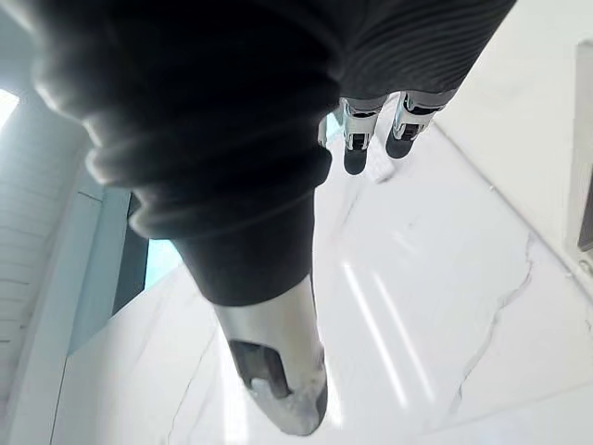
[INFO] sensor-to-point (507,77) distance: 63 centimeters.
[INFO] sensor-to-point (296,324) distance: 7 centimeters.
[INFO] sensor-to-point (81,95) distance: 4 centimeters.
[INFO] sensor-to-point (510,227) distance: 51 centimeters.
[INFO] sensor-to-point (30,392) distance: 136 centimeters.
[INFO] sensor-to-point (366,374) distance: 58 centimeters.
